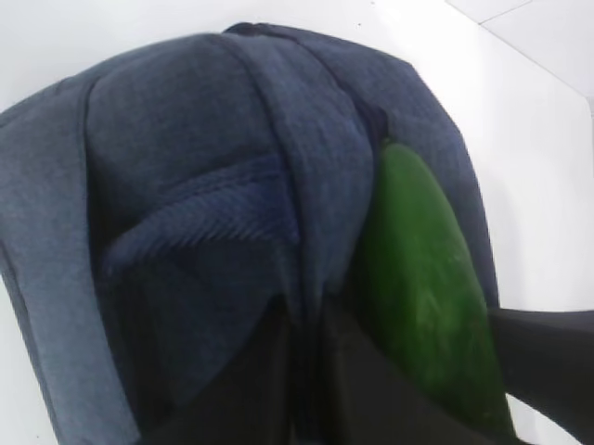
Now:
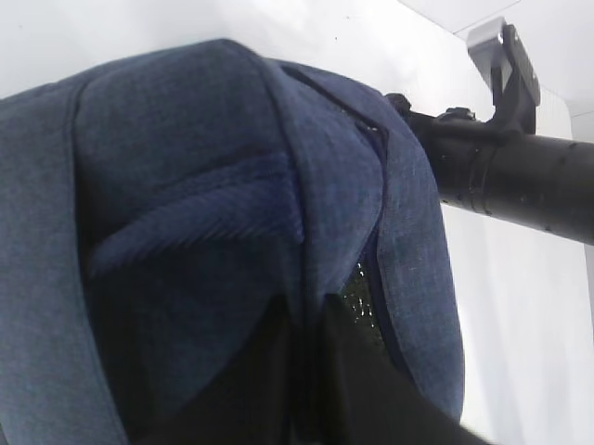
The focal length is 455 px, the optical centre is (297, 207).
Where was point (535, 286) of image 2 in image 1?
[551, 290]
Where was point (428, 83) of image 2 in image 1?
[452, 77]
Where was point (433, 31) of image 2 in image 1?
[459, 22]
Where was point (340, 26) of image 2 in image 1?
[364, 13]
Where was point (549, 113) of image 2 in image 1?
[572, 112]
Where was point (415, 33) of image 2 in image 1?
[440, 24]
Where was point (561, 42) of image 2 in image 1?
[590, 38]
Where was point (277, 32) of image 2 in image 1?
[300, 18]
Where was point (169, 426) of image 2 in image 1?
on the gripper
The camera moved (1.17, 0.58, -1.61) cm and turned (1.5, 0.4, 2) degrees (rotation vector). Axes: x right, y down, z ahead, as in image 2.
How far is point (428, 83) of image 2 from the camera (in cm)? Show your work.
Same point in image 1: (452, 77)
Lens distortion: small
Corrected for the turn = (452, 77) rotated by (-1.5, -0.4, -2) degrees = (443, 85)
Shift in x = 443 − 428 = 15 px
Pixels from centre = 443 − 297 = 146 px
Depth = (focal length × move right − pixels from centre × move ahead) ÷ shift = (455 × 1.17 − 146 × (-1.61)) ÷ 15 = (532.35 − (-235.06)) ÷ 15 = 767.41 ÷ 15 = 51.2 cm
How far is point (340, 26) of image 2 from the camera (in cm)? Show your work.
Same point in image 1: (364, 13)
Lens distortion: small
Corrected for the turn = (364, 13) rotated by (-1.5, -0.4, -2) degrees = (354, 25)
Shift in x = 354 − 340 = 14 px
Pixels from centre = 354 − 297 = 57 px
Depth = (focal length × move right − pixels from centre × move ahead) ÷ shift = (455 × 1.17 − 57 × (-1.61)) ÷ 14 = (532.35 − (-91.77)) ÷ 14 = 624.12 ÷ 14 = 44.6 cm
